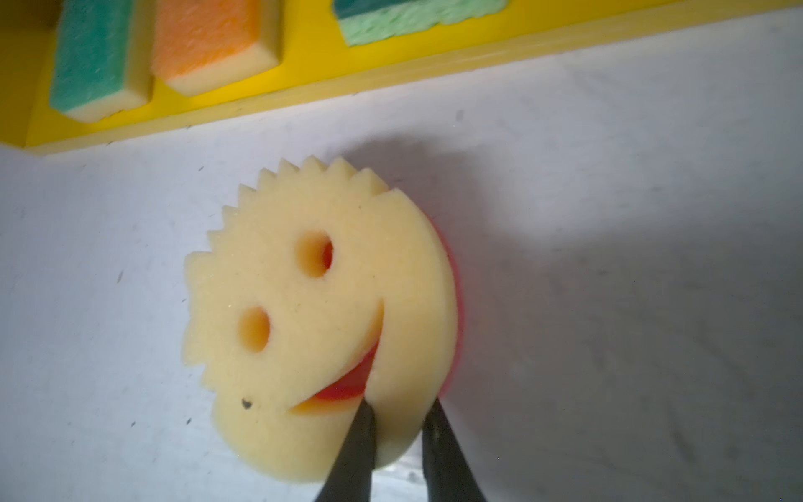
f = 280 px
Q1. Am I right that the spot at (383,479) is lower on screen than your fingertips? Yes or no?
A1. Yes.

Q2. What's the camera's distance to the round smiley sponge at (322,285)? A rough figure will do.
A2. It's 9 cm away.

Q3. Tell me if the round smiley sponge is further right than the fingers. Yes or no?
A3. No

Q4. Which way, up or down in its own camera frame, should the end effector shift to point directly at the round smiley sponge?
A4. Up, as the camera sees it.

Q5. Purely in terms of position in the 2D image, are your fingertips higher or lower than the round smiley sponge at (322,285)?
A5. The fingertips are lower in the 2D image.

